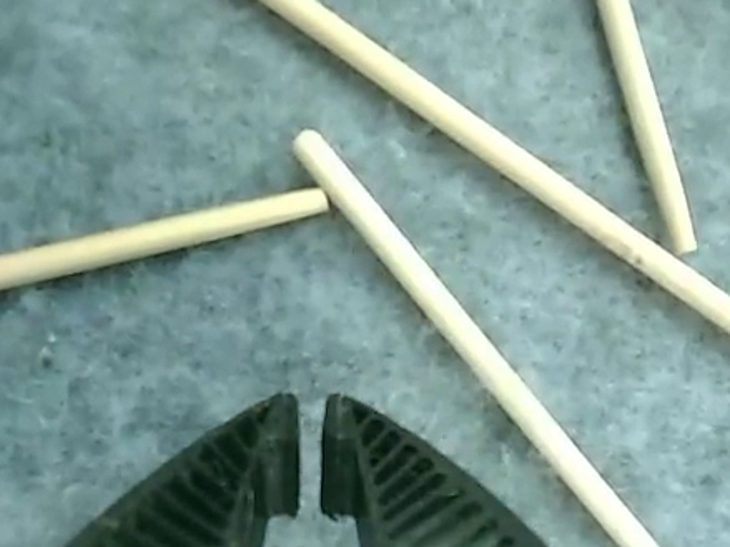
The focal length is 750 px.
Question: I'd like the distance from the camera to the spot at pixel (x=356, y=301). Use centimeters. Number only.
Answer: 13.5

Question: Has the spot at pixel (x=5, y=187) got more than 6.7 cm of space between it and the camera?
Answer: yep

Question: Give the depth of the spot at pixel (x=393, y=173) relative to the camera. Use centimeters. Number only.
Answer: 13.6

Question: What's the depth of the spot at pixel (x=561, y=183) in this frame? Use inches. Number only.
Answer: 5.4

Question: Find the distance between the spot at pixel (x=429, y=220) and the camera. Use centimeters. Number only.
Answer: 13.7

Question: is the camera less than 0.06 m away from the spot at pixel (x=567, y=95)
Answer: nope

